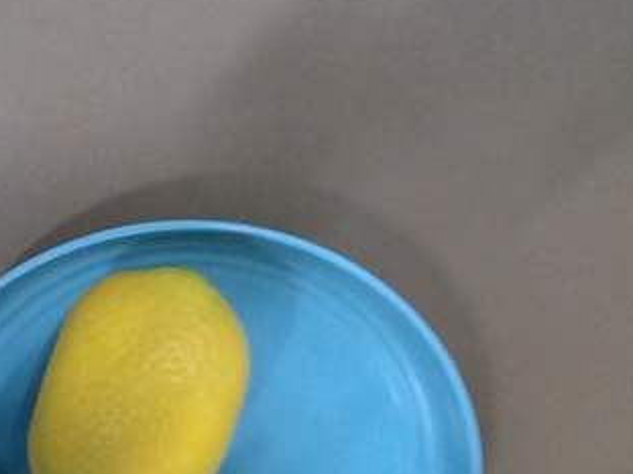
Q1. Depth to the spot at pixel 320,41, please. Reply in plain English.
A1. The photo places the spot at pixel 320,41 at a depth of 24.1 cm.

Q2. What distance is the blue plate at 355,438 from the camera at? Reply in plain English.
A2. Measured from the camera, the blue plate at 355,438 is 27.6 cm away.

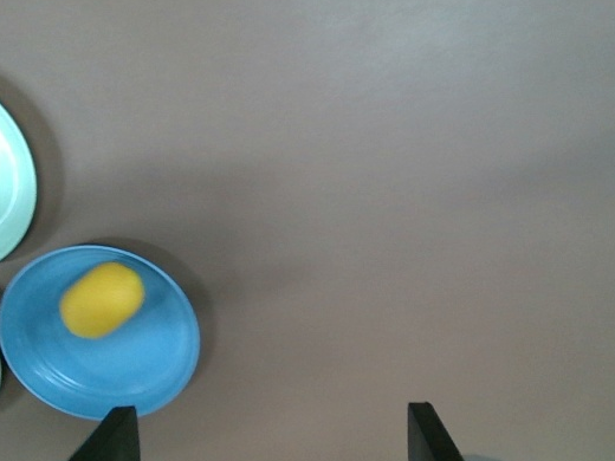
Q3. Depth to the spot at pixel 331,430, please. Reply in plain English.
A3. The photo places the spot at pixel 331,430 at a depth of 53.2 cm.

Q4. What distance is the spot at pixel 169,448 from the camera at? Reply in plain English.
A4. Measured from the camera, the spot at pixel 169,448 is 52.8 cm away.

